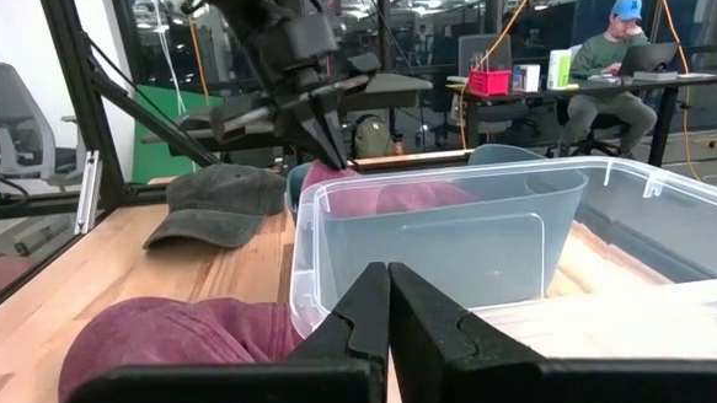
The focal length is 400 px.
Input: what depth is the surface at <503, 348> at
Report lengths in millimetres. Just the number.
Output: 62
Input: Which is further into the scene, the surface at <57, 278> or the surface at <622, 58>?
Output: surface at <622, 58>
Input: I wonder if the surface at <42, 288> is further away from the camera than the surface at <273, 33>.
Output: yes
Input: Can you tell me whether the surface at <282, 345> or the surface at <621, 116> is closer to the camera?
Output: surface at <282, 345>
